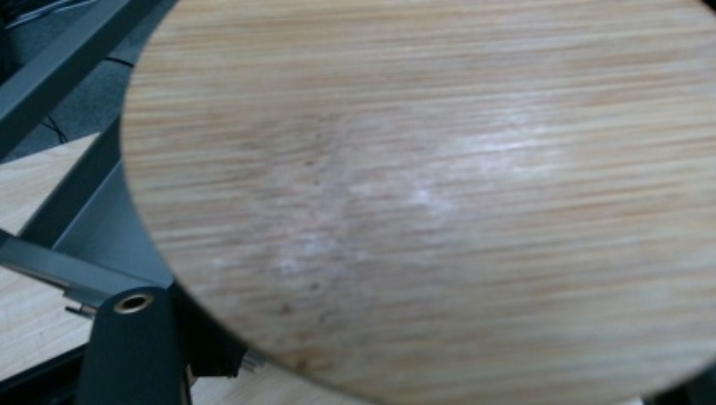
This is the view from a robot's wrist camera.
Please estimate how far point x=124, y=205 lies from point x=83, y=129. In cm, please. Round it.

134 centimetres

Please estimate how far point x=37, y=135 lies from point x=142, y=243. In cm, please. Round it.

141 centimetres

Please estimate how far point x=63, y=240 lies from point x=92, y=267. In cm, please. Round it.

4 centimetres

Need depth of point x=142, y=243 from the camera. In cm, please. Round it.

17 centimetres

Is the separation between point x=124, y=205 and the camera under 8.1 centimetres? Return a boolean.

false

I need the depth offset of point x=37, y=135 relative to point x=63, y=240, please. In cm, please. Round it.

102 centimetres

